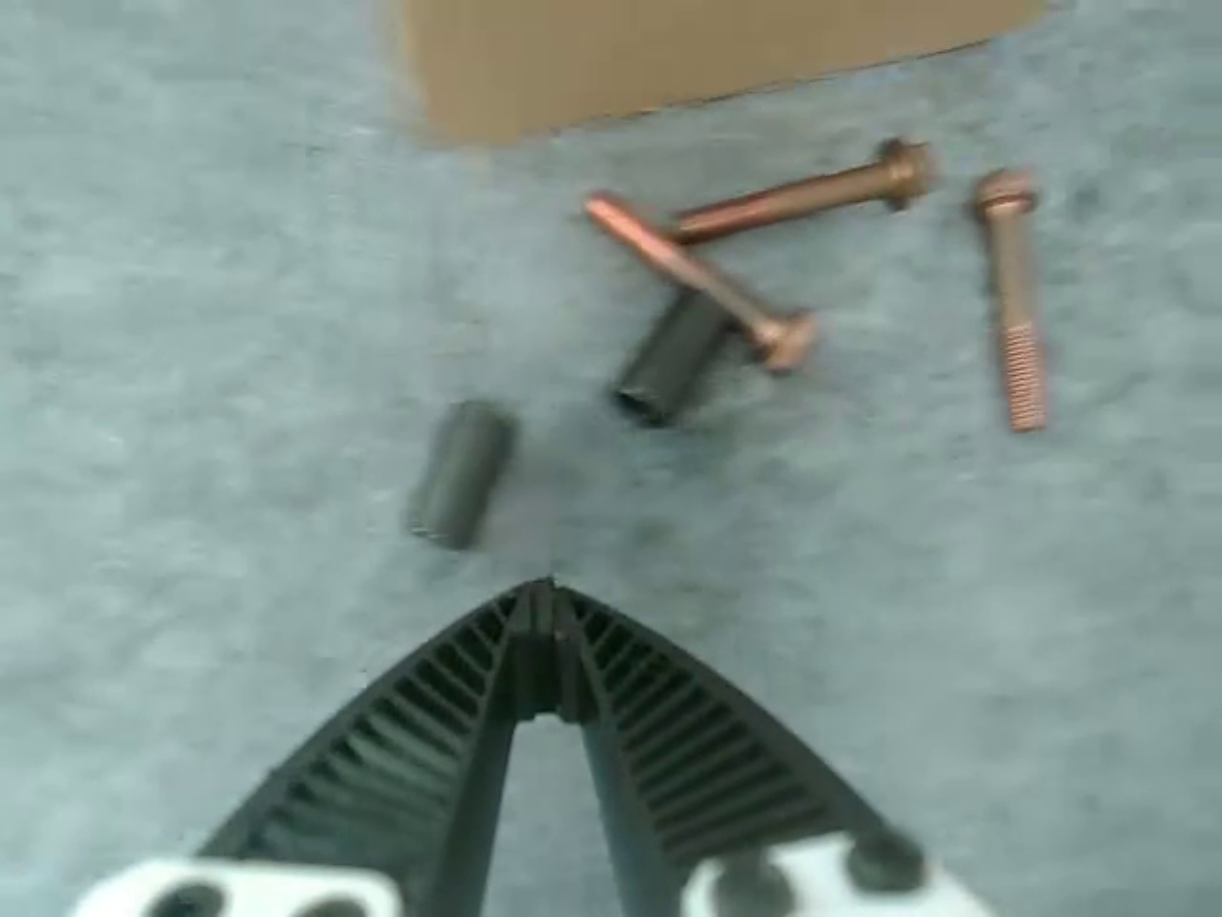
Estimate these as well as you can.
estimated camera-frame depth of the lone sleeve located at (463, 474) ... 8.2 in
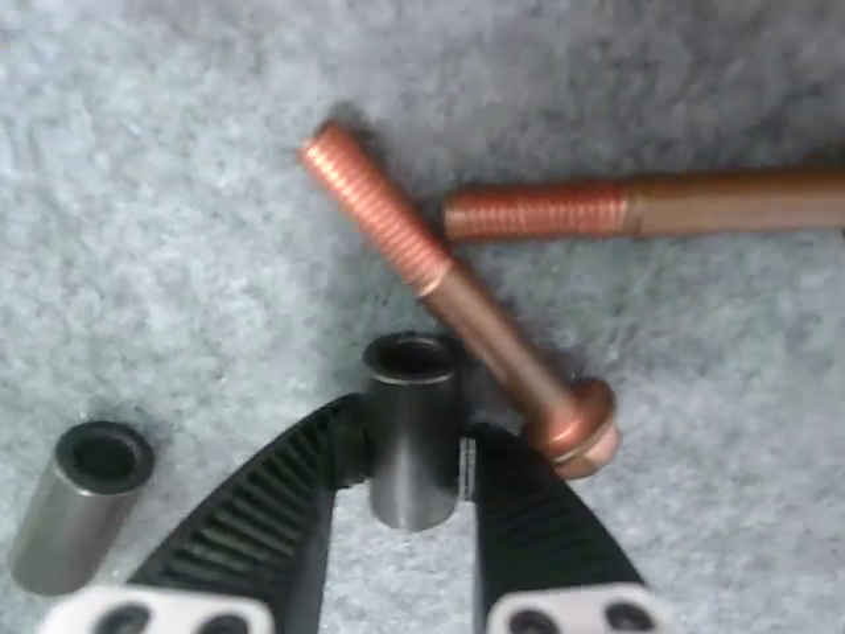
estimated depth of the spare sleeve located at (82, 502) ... 4.2 in
